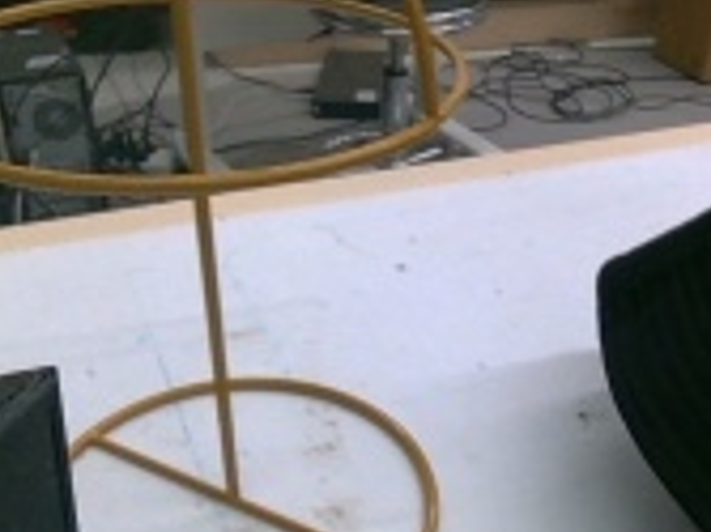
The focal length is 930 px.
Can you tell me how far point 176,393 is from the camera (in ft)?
1.397

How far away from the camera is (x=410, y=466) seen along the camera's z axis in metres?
0.386

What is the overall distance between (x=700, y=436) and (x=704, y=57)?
2607mm

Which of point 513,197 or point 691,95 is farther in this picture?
point 691,95

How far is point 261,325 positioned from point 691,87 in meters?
2.504

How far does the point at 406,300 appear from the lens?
50.0 centimetres

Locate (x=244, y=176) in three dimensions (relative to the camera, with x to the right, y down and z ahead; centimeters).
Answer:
(-2.4, -1.9, 20.8)

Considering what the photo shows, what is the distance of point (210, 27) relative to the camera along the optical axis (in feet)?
9.316

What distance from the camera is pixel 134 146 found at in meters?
2.223

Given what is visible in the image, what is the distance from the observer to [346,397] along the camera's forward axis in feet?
1.376

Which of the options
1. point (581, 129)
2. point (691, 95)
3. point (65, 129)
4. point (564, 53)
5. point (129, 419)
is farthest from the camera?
point (564, 53)

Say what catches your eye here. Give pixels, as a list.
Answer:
- wire stand (215, 321)

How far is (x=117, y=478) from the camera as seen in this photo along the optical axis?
382 mm

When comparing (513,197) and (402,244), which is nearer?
(402,244)

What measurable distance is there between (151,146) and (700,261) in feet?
6.581

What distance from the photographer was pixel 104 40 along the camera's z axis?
2881mm

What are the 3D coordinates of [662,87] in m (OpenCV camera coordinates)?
(0.895, -0.517, 2.692)

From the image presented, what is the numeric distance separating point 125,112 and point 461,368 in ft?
6.387
